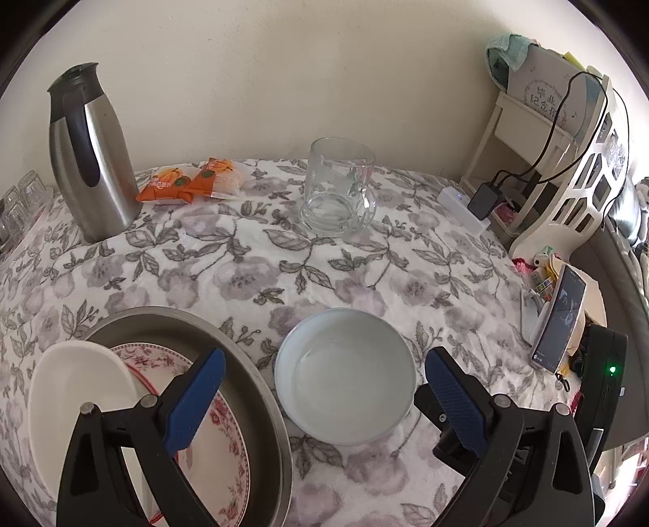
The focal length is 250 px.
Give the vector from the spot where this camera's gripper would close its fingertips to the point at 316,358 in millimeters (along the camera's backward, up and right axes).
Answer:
(-81, -35, -6)

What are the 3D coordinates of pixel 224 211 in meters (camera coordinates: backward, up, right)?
(-0.329, 0.097, -0.142)

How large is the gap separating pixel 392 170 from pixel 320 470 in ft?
1.758

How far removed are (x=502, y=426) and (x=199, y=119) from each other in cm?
56.0

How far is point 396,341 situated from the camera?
205 millimetres

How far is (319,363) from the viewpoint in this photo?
0.210 metres

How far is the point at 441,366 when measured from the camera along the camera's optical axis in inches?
3.61

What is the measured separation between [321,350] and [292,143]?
426mm

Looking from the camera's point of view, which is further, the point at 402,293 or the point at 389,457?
the point at 402,293

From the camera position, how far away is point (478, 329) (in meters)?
0.280

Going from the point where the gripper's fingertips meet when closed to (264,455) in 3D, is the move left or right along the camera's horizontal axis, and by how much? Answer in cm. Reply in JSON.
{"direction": "left", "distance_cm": 3.9}

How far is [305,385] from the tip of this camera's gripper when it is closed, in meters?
0.089

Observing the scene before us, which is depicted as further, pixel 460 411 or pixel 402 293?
pixel 402 293

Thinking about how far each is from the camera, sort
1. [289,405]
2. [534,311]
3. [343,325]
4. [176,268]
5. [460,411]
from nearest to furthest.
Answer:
[460,411] → [289,405] → [343,325] → [176,268] → [534,311]

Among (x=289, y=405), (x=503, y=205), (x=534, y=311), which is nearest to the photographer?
(x=289, y=405)

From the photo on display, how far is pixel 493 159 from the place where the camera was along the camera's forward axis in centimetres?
49.8

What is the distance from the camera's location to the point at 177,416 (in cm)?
6.3

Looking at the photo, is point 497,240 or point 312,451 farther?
point 497,240

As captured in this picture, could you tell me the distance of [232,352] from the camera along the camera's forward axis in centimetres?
16.9

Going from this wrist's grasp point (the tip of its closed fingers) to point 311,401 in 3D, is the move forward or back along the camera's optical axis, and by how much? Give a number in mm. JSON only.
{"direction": "forward", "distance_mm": 62}

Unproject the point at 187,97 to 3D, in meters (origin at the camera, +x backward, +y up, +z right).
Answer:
(-0.322, 0.341, -0.257)

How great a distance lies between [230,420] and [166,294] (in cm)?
17.6

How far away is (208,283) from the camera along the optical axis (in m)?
0.265

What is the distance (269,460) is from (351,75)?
0.558 metres

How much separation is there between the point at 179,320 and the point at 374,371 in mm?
174

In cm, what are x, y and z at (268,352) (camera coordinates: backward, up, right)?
(-23.1, -7.2, -5.3)

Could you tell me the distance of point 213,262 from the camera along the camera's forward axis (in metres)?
0.281
